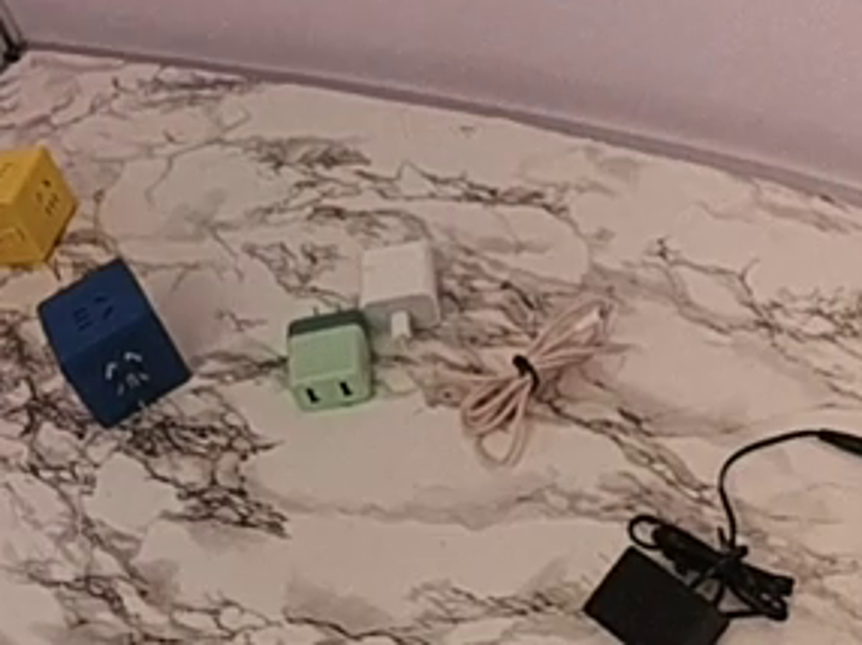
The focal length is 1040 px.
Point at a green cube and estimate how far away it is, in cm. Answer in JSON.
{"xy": [327, 348], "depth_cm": 54.0}
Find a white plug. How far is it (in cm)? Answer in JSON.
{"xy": [396, 272], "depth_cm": 56.1}
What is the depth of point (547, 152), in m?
0.636
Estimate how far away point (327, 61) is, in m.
0.749
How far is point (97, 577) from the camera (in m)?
0.518
